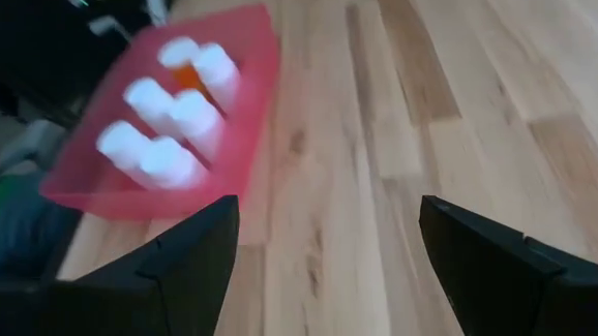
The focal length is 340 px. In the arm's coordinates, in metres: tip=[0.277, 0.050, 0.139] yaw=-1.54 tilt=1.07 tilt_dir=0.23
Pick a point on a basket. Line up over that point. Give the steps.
Basket: pixel (250, 88)
Where the gripper would land: (395, 316)
Gap right in the picture: about -0.105 m
Gap up in the picture: about 0.218 m
Picture right, in the arm's axes = (cos(yaw), sin(yaw)) = (cos(-1.54), sin(-1.54)) = (0.031, -1.000)
Picture up, in the arm's axes = (-sin(yaw), cos(yaw)) = (1.000, 0.031)
Move = gap right * picture right + gap up * picture up = -0.105 * (0.031, -1.000) + 0.218 * (1.000, 0.031) = (0.215, 0.112) m
Goal = tip + move = (0.277, 0.050) + (0.215, 0.112) = (0.492, 0.162) m
Length of the move = sqrt(0.215^2 + 0.112^2) = 0.242 m
Lined up before moving (within 0.02 m)? 0.242 >= 0.02, so no
